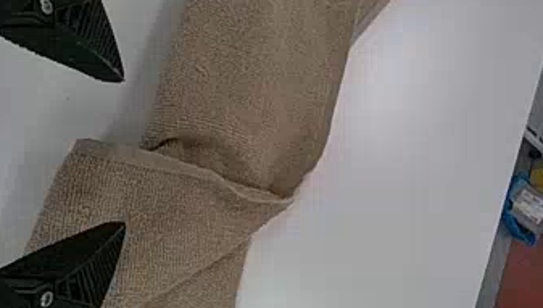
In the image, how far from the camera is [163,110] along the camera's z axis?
22.4cm

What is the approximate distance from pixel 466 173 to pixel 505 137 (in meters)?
0.084

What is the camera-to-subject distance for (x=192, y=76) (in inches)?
9.07

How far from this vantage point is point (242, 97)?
9.70 inches

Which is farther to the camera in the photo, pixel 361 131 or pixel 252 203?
pixel 361 131

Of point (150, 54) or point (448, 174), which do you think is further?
point (448, 174)

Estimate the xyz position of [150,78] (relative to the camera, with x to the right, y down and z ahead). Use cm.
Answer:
(-8.4, -5.3, 23.8)

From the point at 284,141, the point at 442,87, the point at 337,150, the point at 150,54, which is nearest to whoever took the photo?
the point at 150,54

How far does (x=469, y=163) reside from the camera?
0.398 meters

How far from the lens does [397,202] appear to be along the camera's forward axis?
13.61 inches

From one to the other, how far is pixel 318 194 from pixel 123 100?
0.172 metres

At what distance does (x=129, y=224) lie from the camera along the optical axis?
21.0 cm

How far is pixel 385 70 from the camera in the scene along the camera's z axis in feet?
1.119

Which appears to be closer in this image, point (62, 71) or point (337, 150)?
point (62, 71)

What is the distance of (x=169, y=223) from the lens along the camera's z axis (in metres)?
0.221

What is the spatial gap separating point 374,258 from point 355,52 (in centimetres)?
19.2

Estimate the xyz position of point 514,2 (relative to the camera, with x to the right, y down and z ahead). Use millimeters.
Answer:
(302, -189, 444)

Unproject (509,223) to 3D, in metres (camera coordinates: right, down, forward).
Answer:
(1.176, 0.343, 1.777)

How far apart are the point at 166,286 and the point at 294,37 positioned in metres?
0.204

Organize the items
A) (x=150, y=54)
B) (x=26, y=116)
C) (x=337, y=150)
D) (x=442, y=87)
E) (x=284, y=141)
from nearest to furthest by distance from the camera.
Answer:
(x=26, y=116), (x=150, y=54), (x=284, y=141), (x=337, y=150), (x=442, y=87)

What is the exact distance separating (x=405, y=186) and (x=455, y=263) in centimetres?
11.4

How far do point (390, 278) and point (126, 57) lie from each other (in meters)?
0.301

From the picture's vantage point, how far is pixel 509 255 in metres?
1.862
